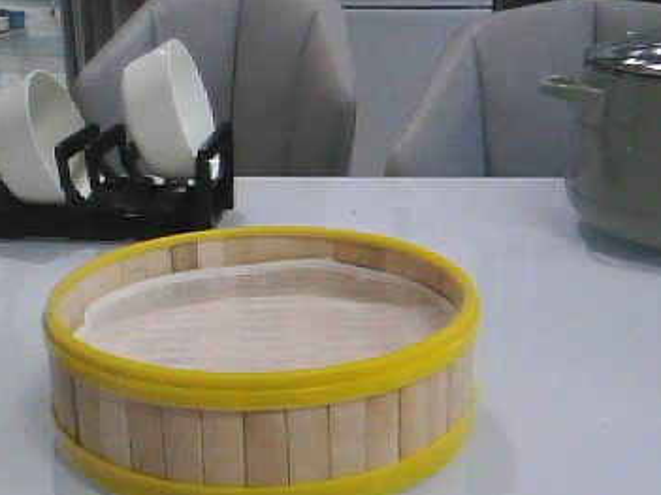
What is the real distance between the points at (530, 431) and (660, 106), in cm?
31.5
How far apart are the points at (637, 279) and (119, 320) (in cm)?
38.6
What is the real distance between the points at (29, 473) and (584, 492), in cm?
26.2
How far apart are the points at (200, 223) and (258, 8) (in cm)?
95.1
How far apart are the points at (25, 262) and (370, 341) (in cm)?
34.7
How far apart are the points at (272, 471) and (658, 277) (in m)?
0.42
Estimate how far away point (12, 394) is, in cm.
52.1
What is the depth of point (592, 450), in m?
0.46
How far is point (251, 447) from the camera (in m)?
0.39
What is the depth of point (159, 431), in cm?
39.3
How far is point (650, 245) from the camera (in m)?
0.69
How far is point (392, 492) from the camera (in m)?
0.42
